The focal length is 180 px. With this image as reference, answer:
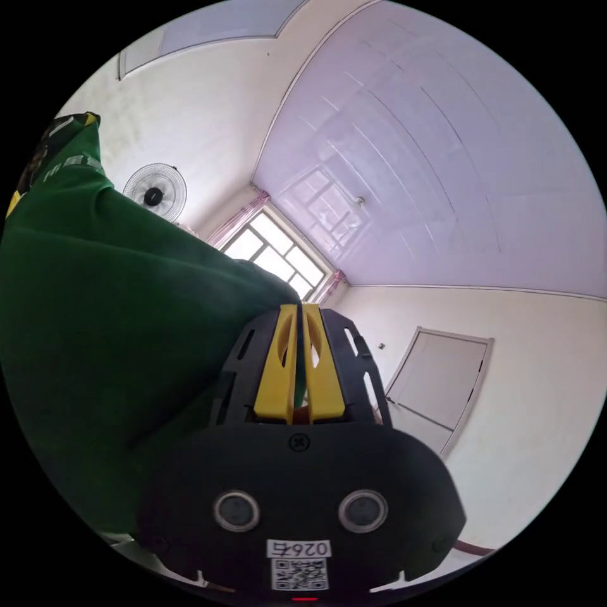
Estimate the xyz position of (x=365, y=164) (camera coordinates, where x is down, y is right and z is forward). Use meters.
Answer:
(-1.999, 0.839, 1.965)

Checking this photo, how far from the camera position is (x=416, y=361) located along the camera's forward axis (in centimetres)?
252.8

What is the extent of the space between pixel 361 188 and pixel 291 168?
4.519 feet

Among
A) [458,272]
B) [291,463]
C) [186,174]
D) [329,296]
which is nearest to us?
[291,463]

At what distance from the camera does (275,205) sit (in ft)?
12.790

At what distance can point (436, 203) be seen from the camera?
5.801 ft

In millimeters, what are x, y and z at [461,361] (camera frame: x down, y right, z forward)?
(825, 2362, 1998)

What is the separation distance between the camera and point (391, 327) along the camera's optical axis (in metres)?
3.268

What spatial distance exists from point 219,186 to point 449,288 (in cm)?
474.2

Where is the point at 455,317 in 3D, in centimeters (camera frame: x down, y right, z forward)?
(18.8, 255.9, 240.4)

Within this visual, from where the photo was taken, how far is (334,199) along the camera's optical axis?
2.858 meters

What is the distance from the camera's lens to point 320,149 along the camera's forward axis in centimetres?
210.3

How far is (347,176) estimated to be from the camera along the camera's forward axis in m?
2.315

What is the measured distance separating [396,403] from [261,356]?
3.112m

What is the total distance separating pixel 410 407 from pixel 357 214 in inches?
130.59

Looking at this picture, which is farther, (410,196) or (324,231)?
(324,231)

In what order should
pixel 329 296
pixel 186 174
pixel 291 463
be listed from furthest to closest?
1. pixel 329 296
2. pixel 186 174
3. pixel 291 463

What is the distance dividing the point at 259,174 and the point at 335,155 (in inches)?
77.09

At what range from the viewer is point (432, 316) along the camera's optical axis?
2.748 metres

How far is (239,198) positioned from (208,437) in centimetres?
456.1

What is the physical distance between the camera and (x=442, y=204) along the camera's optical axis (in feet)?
5.634

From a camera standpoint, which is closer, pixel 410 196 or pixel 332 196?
pixel 410 196

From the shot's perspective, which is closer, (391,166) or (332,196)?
(391,166)
